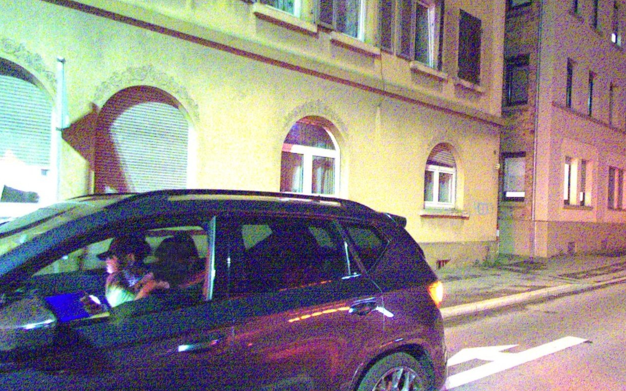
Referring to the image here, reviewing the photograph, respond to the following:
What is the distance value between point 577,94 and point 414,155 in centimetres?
915

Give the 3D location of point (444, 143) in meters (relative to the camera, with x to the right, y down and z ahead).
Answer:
(3.22, -1.21, 12.00)

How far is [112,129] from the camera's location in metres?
7.12

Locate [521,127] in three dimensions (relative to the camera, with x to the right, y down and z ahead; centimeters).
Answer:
(685, -214, 1593)

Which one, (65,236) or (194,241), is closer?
(65,236)

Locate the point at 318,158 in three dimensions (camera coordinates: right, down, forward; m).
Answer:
(0.12, -0.71, 9.92)

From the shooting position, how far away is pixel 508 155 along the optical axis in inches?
648

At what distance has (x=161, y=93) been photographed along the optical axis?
755 cm

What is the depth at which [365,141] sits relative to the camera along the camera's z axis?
32.6 feet

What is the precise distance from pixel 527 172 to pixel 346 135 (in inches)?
348

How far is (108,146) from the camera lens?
23.2 ft

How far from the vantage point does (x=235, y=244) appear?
8.94ft

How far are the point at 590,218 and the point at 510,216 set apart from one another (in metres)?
3.59

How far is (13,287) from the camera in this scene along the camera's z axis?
3.08 meters

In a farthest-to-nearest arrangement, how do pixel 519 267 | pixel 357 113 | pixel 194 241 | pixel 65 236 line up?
pixel 519 267, pixel 357 113, pixel 194 241, pixel 65 236

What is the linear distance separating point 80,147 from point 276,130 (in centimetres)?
308

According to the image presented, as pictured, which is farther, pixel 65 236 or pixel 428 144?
pixel 428 144

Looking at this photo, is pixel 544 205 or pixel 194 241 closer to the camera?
pixel 194 241

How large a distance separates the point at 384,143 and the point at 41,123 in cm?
614

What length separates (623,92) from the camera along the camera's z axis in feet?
62.7

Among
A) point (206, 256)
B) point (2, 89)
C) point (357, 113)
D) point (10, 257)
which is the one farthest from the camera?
point (357, 113)

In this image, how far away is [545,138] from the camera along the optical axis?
15.3 m

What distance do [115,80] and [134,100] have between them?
43cm
